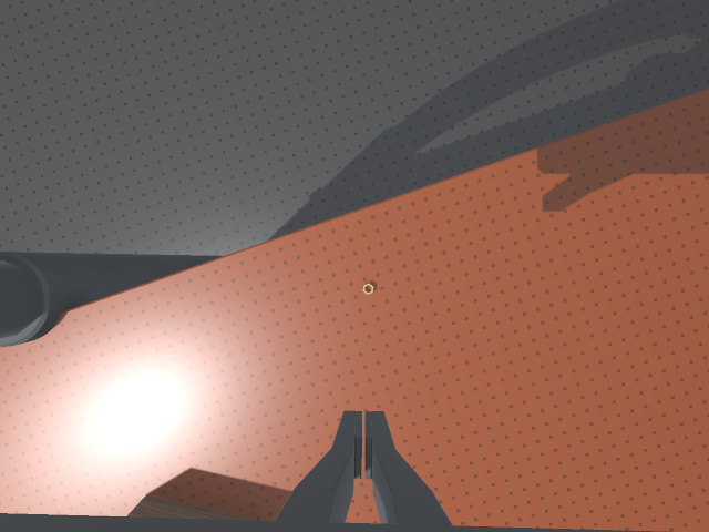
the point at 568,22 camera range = 118.4 centimetres
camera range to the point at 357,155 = 120.6 centimetres
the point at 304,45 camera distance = 120.2 centimetres
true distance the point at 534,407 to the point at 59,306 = 47.1 centimetres
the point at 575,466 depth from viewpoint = 37.1 centimetres
